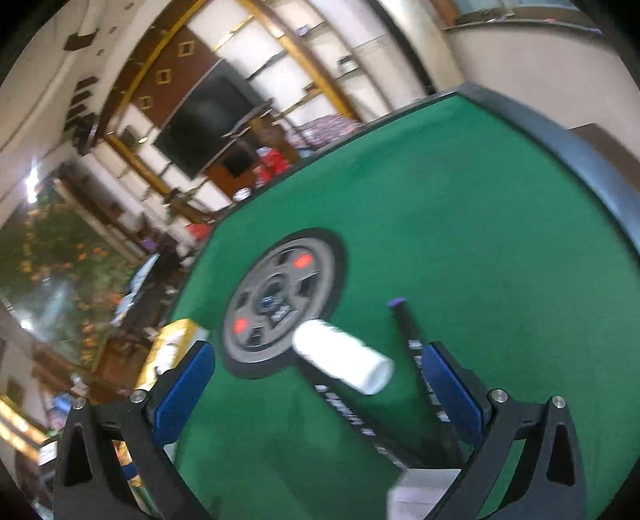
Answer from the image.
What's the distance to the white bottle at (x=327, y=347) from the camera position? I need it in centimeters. 18.2 centimeters.
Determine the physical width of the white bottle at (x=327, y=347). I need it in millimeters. 36 millimeters.
